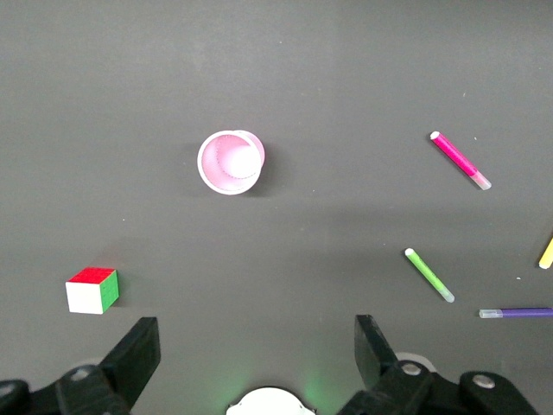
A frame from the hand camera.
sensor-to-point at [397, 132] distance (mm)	538
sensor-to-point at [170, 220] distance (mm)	592
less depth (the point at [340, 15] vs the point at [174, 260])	point at [340, 15]
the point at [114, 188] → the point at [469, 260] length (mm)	637
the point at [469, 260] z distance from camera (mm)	589
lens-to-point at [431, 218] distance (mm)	573
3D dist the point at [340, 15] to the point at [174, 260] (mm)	490
